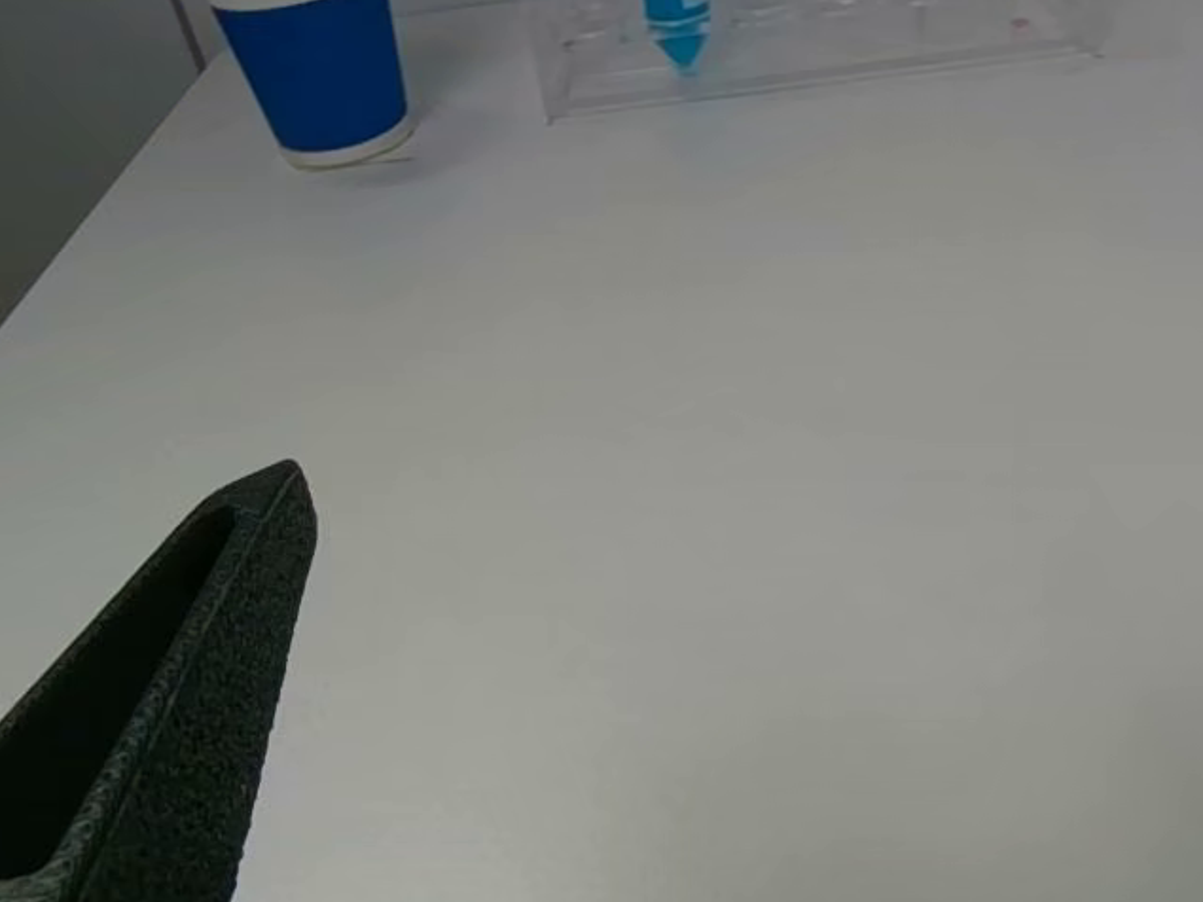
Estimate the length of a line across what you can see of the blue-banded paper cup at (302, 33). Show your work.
Actual span ≈ 6.4 cm
Endpoints: (231, 46), (391, 18)
Apparent span = √((391 − 231)² + (46 − 18)²) = 162 px
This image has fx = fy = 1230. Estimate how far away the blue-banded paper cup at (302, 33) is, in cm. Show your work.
Distance = focal length × actual span ÷ apparent span = 1230 × 6.4 ÷ 162 = 48.6 cm
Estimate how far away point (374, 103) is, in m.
0.504
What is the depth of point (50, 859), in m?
0.076
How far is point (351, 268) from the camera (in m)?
0.448
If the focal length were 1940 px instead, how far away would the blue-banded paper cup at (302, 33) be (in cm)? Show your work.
Distance = focal length × actual span ÷ apparent span = 1940 × 6.4 ÷ 162 = 76.6 cm
